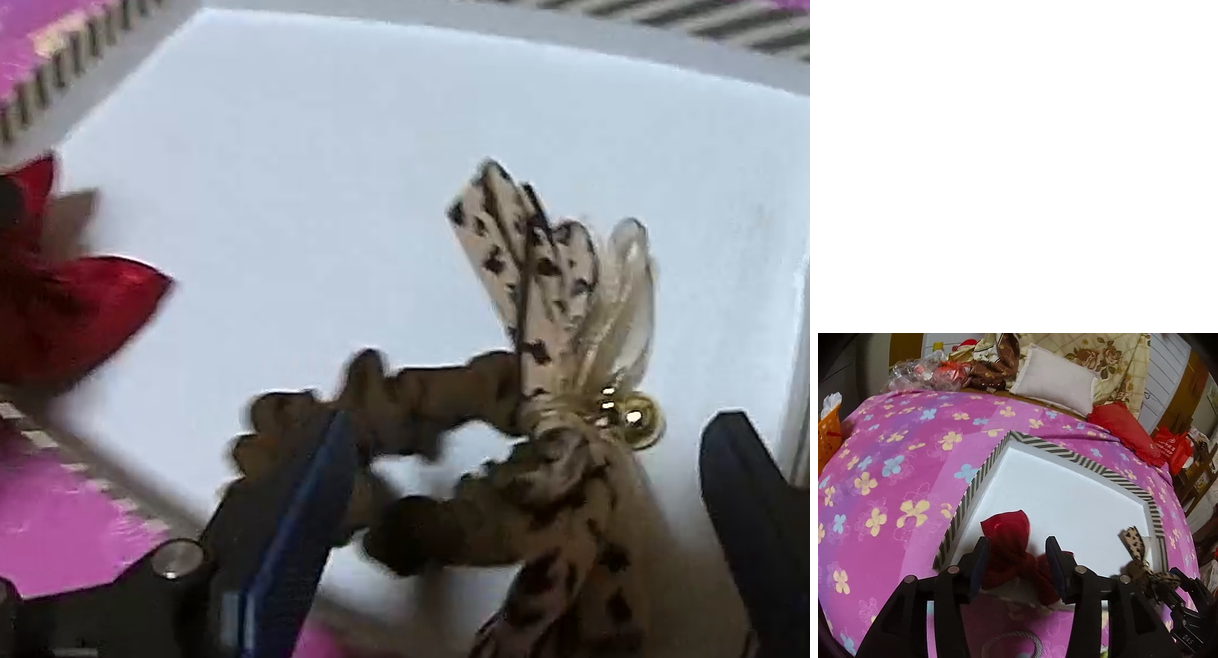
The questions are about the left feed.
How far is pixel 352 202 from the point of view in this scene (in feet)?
0.76

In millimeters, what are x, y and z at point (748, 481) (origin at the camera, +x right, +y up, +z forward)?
(47, -23, 89)

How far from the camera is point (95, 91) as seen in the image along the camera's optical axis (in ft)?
1.01

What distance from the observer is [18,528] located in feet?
0.63

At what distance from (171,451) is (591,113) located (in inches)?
7.01

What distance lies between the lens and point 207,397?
7.94 inches

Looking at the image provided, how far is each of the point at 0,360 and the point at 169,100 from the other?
5.77 inches

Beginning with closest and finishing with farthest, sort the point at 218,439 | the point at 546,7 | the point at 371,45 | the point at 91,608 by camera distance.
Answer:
the point at 91,608, the point at 218,439, the point at 546,7, the point at 371,45

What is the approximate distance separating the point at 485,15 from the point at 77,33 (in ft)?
0.64

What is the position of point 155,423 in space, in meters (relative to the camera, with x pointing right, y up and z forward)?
(-0.076, -0.030, 0.201)

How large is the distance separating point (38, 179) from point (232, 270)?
0.09 m

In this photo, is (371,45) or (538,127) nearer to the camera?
(538,127)

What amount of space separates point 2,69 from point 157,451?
1.035 feet

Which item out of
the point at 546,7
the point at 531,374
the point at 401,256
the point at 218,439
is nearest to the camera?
the point at 531,374

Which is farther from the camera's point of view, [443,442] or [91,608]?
[443,442]

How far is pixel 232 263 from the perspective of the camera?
229mm

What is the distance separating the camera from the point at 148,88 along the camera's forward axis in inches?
12.07

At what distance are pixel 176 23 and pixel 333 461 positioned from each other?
309 millimetres

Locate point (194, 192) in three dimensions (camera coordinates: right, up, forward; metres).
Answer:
(-0.081, 0.049, 0.254)

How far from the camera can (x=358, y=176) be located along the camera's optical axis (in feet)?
0.78

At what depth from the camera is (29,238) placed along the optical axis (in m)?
0.24

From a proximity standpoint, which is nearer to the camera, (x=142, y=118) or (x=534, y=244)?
(x=534, y=244)

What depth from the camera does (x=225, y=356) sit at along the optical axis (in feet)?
0.69
